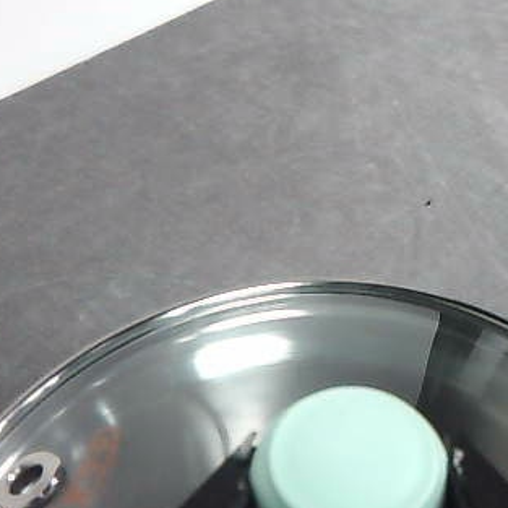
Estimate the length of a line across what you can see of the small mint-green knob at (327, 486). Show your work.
Physical span ≈ 2.7 cm
Opposite edges: (254, 486), (443, 486)
Apparent span = 443 - 254 = 189 px
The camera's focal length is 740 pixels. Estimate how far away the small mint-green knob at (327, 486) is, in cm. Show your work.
Distance = focal length × physical span / apparent span = 740 × 2.7 / 189 = 10.6 cm
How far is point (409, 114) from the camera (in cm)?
52.4
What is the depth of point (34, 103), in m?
0.50
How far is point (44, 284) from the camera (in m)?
0.38
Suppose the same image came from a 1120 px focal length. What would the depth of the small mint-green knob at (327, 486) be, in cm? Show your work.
Distance = focal length × physical span / apparent span = 1120 × 2.7 / 189 = 16.0 cm
